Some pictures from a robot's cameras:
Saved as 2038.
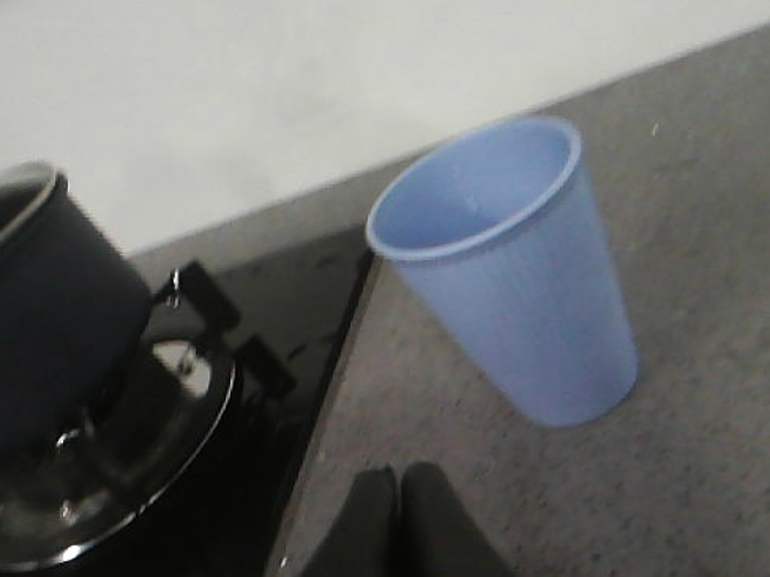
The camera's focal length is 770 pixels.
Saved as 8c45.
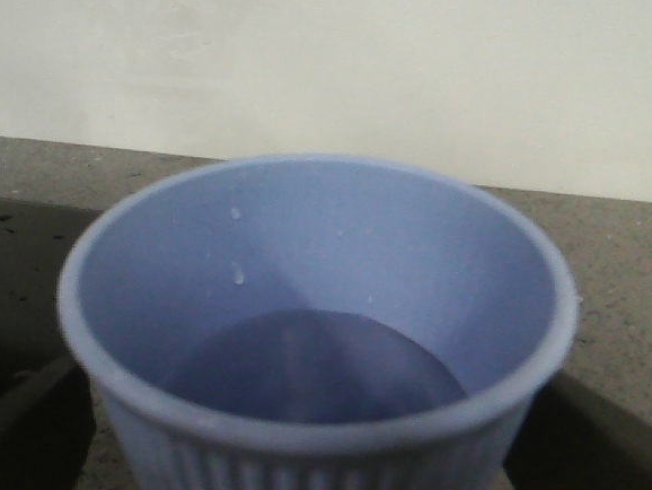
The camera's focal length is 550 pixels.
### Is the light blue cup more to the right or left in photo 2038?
right

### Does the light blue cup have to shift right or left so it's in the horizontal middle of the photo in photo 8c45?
right

